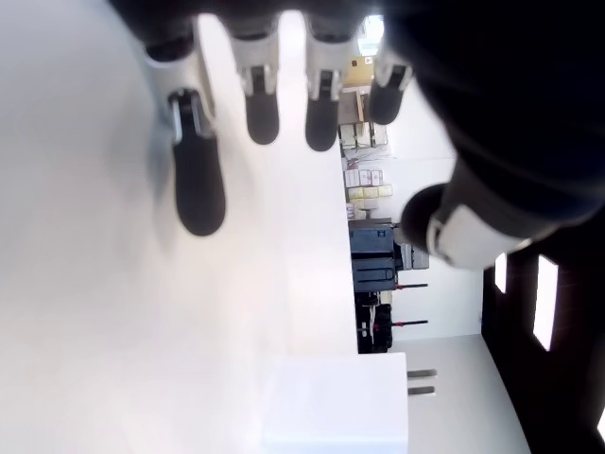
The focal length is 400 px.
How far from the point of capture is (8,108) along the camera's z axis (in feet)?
0.171

